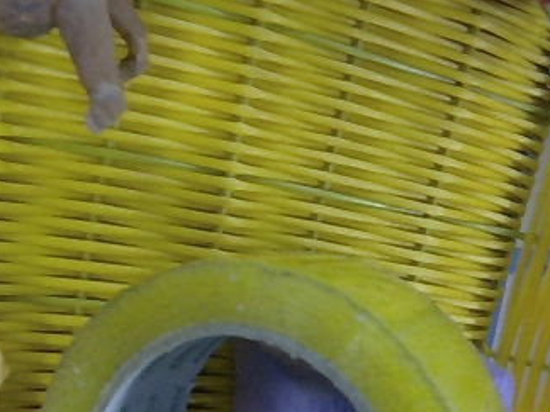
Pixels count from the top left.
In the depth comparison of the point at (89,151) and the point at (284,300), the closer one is the point at (284,300).
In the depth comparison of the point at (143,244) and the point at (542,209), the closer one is the point at (143,244).
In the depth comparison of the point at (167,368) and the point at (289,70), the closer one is the point at (167,368).
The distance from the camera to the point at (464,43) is 26.2 cm.
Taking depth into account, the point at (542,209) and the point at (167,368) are 15.3 cm apart.
